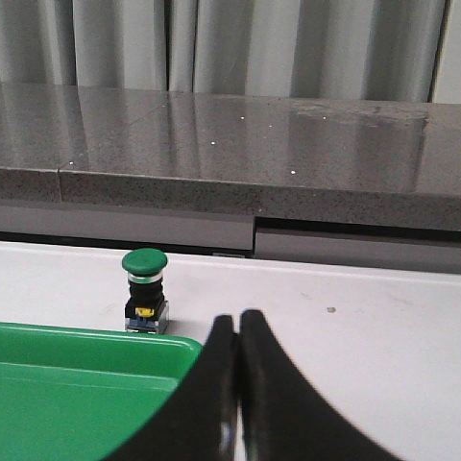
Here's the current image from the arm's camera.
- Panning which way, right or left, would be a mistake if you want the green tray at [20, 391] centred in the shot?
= right
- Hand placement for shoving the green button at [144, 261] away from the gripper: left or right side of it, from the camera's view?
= right
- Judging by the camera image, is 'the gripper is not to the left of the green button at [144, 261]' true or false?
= true
